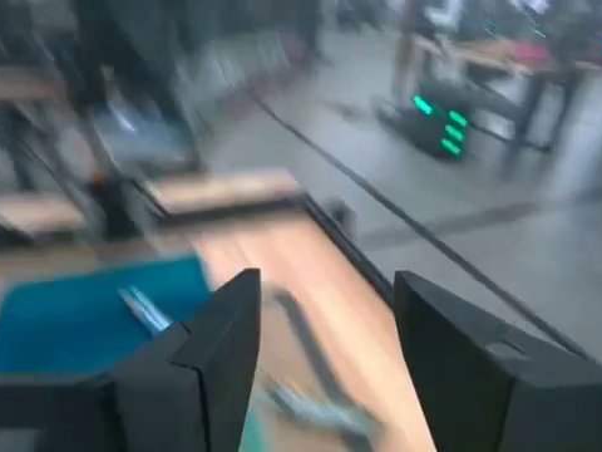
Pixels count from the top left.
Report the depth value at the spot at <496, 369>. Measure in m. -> Roughly 0.06 m.
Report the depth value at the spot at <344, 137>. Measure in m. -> Roughly 4.12 m.
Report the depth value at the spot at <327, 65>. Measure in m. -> Roughly 5.87 m.
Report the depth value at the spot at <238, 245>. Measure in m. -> Roughly 0.72 m.
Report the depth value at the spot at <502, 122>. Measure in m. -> Roughly 3.93 m.
